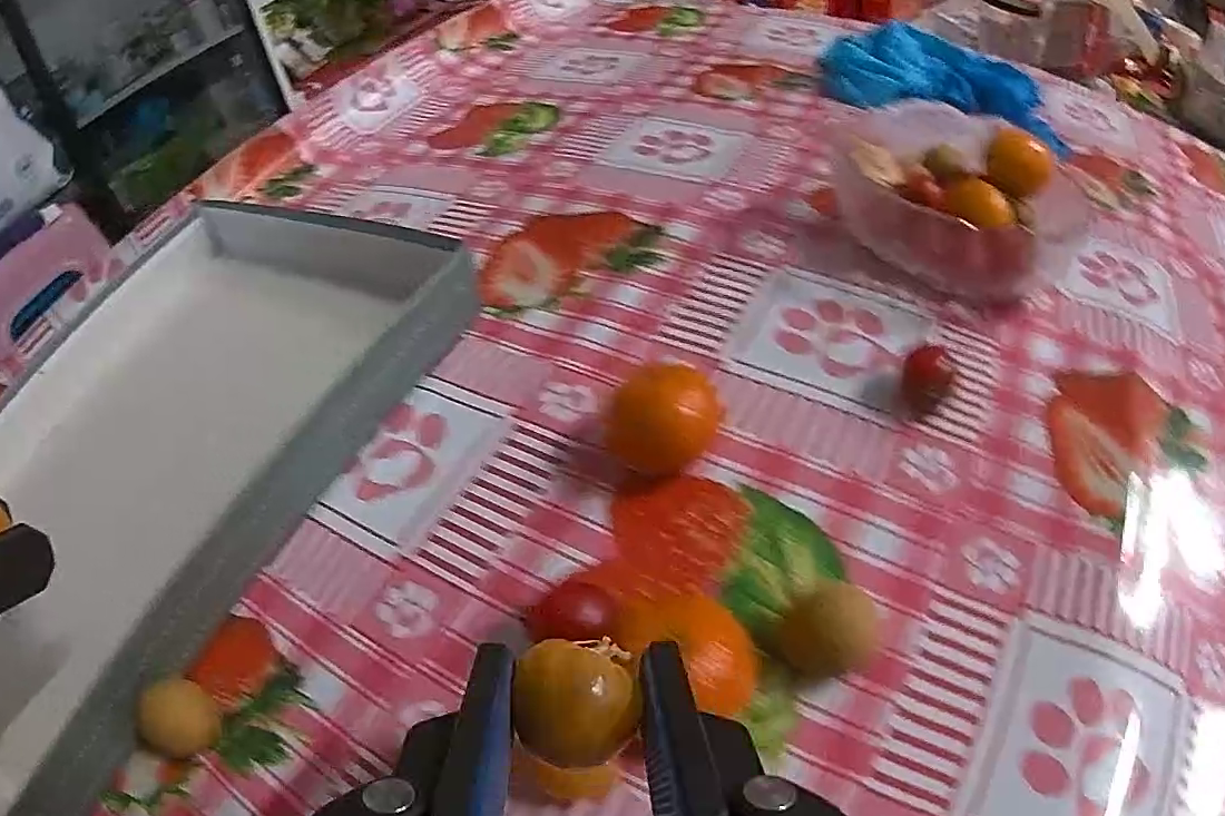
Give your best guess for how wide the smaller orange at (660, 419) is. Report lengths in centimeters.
Roughly 3.7 cm.
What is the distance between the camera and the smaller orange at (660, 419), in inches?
8.0 in.
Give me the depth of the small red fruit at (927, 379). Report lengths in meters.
The camera is 0.211 m from the small red fruit at (927, 379).
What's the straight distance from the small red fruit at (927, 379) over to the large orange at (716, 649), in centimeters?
It's about 12.9 cm.
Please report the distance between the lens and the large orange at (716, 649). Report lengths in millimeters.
The camera is 156 mm from the large orange at (716, 649).
